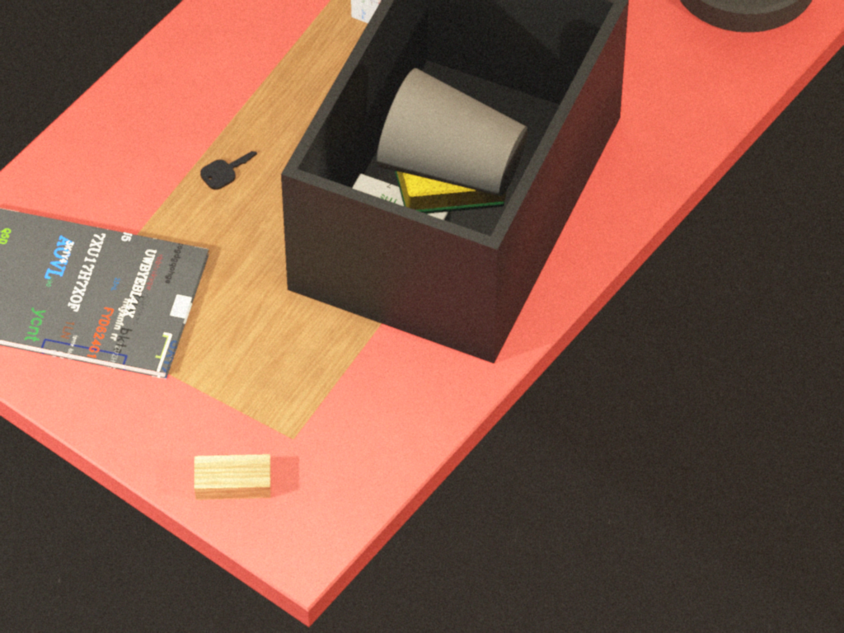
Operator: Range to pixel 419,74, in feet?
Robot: 10 ft
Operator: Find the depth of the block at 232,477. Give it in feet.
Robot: 10 ft
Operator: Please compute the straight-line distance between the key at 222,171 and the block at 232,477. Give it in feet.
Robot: 1 ft
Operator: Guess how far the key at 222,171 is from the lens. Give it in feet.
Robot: 10 ft
